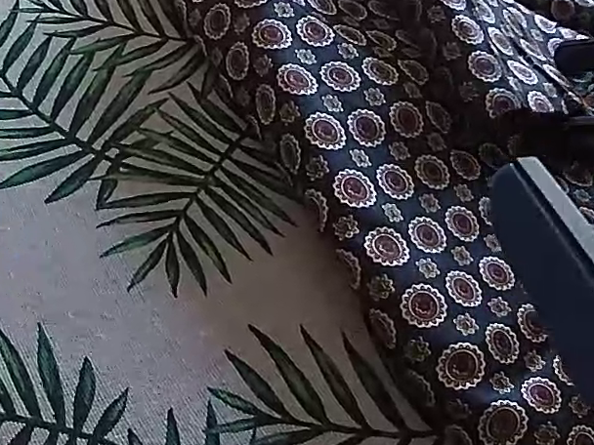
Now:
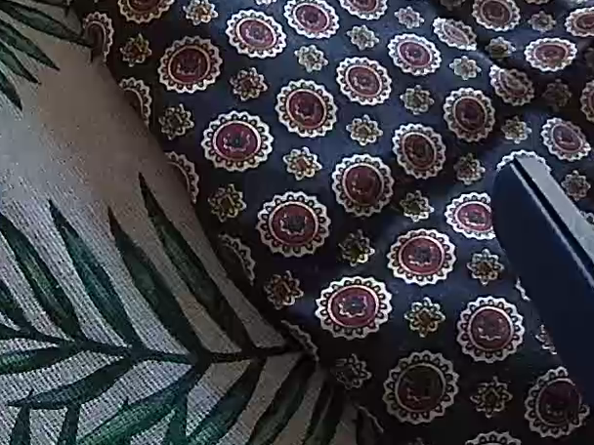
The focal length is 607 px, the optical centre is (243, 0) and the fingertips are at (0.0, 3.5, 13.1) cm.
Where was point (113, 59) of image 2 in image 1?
[328, 231]
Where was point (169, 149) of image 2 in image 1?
[375, 308]
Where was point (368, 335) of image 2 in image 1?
out of view
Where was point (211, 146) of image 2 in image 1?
[407, 307]
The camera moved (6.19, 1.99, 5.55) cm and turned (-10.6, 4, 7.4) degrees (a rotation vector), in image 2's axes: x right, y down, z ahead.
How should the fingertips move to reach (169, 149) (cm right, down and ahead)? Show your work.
In image 1: (375, 308)
Lens distortion: too large to triangulate
Estimated depth ≈ 14.0 cm
Right of the camera = (x − centre x) × depth ÷ focal length = (169 − 243) × 14.0 ÷ 607 = -1.7 cm
Down from the camera = (y − centre y) × depth ÷ focal length = (149 − 0) × 14.0 ÷ 607 = 3.4 cm
Offset = (right, down, depth) − fingertips = (-1.7, 3.4, 14.0) − (0.0, 3.5, 13.1) = (-1.7, -0.1, 0.9) cm
Is that point where the fingertips would close? maybe
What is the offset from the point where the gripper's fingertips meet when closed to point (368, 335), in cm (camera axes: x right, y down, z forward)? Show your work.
In image 1: out of view, so can't triangulate
Estimated depth ≈ 10.8 cm
Right of the camera ≈ 2.5 cm
Down from the camera ≈ 6.8 cm
Offset = (right, down, depth) − fingertips = (2.5, 6.8, 10.8) − (0.0, 3.5, 13.1) = (2.5, 3.3, -2.3) cm
Is that point where the fingertips would close? no
